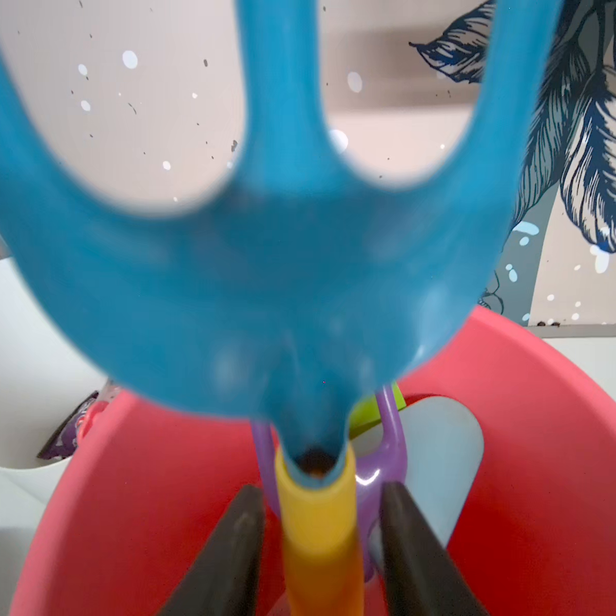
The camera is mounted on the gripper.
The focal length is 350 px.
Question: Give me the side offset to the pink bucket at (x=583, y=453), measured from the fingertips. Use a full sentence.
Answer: Seen from the wrist camera, the pink bucket at (x=583, y=453) is offset from the fingertips by 97 mm right.

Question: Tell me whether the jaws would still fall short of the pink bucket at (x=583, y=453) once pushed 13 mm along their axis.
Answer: Yes

